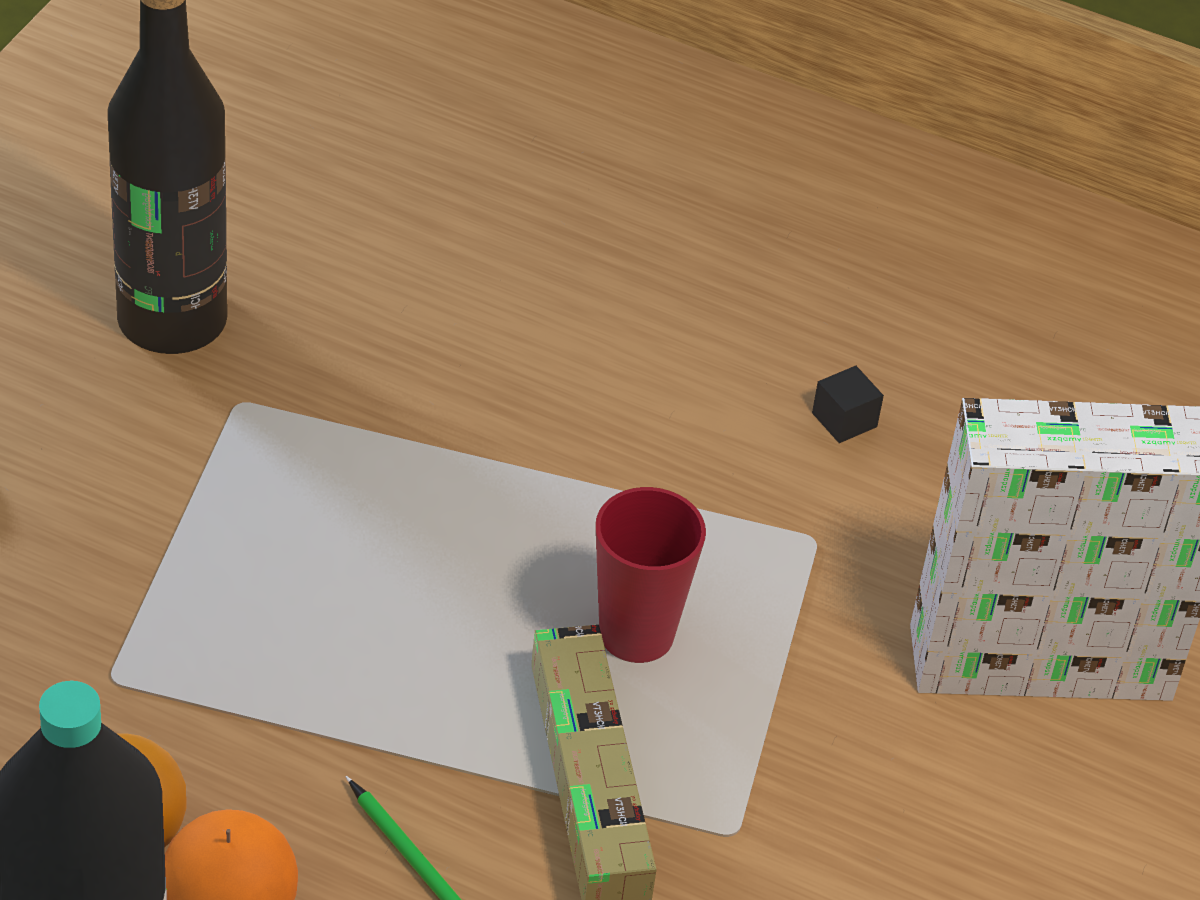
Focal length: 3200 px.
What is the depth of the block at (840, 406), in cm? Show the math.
Actual span ≈ 4.7 cm
Endpoints: (816, 417), (878, 390)
Apparent span = √((878 - 816)² + (417 - 390)²) = 68 px
Distance = focal length · actual span / apparent span = 3200 · 4.7 / 68 = 221.2 cm
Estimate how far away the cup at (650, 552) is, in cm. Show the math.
Actual span ≈ 11.5 cm
Endpoints: (650, 487), (650, 661)
Apparent span = 661 - 487 = 174 px
Distance = focal length · actual span / apparent span = 3200 · 11.5 / 174 = 211.5 cm
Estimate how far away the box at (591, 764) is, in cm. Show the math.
Actual span ≈ 4.7 cm
Endpoints: (554, 773), (629, 757)
Apparent span = √((629 - 554)² + (773 - 757)²) = 77 px
Distance = focal length · actual span / apparent span = 3200 · 4.7 / 77 = 195.3 cm
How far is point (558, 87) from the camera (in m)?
2.416
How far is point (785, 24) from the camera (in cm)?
240.5
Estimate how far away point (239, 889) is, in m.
1.823
